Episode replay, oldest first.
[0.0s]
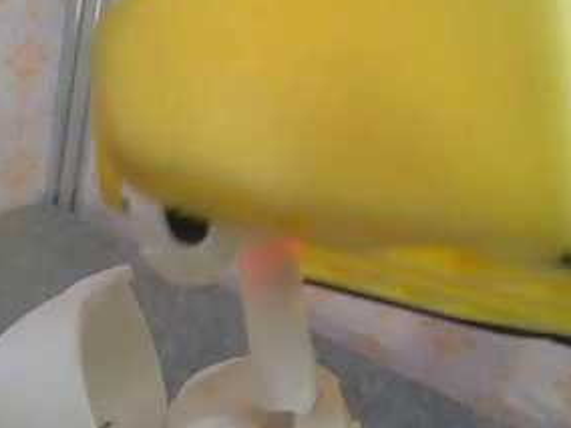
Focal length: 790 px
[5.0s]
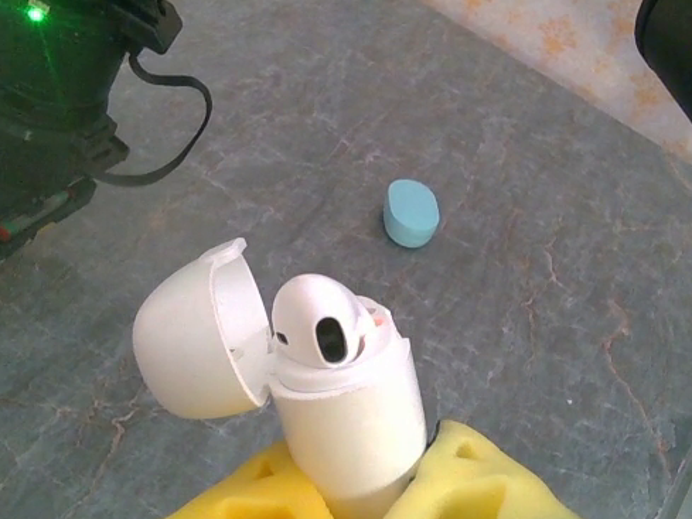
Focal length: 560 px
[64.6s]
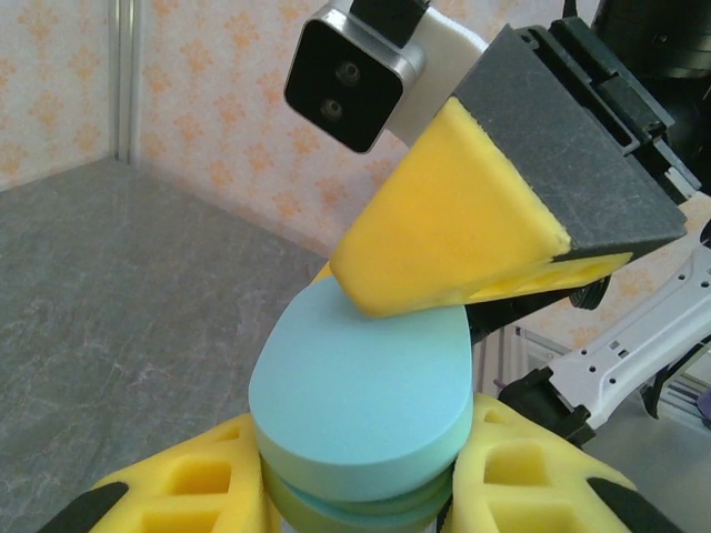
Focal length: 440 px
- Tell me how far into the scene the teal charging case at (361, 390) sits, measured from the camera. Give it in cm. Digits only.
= 7.2
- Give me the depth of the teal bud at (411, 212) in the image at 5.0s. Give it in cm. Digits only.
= 42.6
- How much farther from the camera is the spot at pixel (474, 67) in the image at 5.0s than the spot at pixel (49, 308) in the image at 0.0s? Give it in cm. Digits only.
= 61.3
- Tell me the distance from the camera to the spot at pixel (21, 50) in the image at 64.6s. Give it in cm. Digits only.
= 59.5
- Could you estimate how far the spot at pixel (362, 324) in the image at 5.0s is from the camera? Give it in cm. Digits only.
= 7.6
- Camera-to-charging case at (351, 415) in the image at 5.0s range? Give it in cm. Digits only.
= 7.0
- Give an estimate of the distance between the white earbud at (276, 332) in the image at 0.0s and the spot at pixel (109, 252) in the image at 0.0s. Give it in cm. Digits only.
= 79.5
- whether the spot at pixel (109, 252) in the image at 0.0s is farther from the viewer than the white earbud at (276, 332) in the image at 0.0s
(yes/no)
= Yes.
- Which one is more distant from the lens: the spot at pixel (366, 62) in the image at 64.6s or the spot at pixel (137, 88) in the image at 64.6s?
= spot at pixel (137, 88) in the image at 64.6s
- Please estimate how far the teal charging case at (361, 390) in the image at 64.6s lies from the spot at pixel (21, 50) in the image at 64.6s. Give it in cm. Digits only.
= 76.1
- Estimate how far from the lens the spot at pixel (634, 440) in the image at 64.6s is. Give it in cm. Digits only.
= 62.3
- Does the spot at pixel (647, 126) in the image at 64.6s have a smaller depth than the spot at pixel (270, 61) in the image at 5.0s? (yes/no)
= Yes.
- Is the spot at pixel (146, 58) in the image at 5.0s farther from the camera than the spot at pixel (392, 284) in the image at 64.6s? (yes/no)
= Yes.
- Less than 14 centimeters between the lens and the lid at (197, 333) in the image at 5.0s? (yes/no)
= Yes.
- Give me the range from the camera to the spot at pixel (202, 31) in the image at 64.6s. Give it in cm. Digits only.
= 69.2
